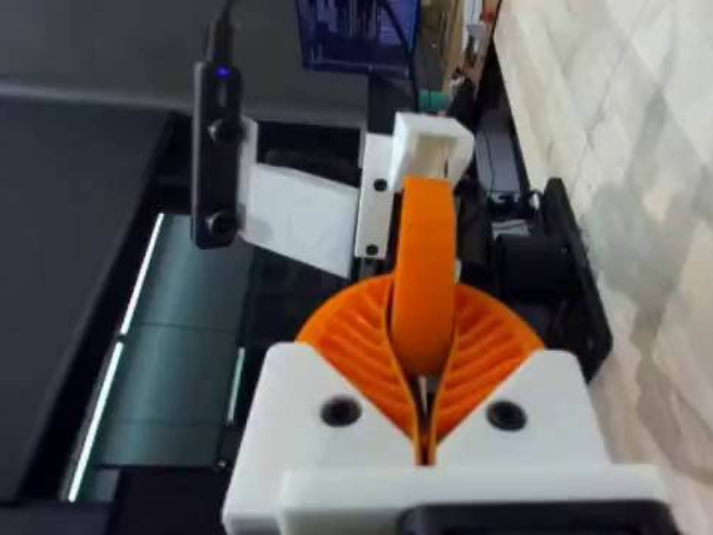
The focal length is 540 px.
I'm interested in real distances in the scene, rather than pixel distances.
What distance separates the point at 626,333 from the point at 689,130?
13.9 centimetres

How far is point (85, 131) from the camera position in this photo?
96.45 inches

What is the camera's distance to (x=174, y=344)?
9.093 feet

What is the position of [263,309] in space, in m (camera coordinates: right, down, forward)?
(-0.512, 0.236, 3.103)

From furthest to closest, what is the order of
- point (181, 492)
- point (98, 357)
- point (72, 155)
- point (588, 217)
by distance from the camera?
1. point (72, 155)
2. point (98, 357)
3. point (181, 492)
4. point (588, 217)

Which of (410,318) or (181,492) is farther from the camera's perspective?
(181,492)

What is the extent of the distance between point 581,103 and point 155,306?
2.727 m

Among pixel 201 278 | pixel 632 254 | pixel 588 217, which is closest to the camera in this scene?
pixel 632 254

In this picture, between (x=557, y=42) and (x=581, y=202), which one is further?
(x=557, y=42)

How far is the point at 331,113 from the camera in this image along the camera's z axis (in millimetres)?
2440

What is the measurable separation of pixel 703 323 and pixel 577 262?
0.470ft

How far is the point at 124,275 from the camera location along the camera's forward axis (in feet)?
7.195

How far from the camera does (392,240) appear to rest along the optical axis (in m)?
0.320

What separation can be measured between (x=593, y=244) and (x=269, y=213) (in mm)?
247

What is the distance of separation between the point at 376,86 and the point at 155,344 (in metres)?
2.204

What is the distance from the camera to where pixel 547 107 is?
1.712 ft

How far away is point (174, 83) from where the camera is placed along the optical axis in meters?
2.421

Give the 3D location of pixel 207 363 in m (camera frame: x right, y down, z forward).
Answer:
(-0.719, 0.466, 2.729)

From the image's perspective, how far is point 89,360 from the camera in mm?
2024

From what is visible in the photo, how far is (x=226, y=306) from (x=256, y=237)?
2590 millimetres

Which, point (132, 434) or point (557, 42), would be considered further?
point (132, 434)

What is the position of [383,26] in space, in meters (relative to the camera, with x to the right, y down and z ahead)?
(0.067, -0.578, 1.291)

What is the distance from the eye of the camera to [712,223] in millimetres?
270
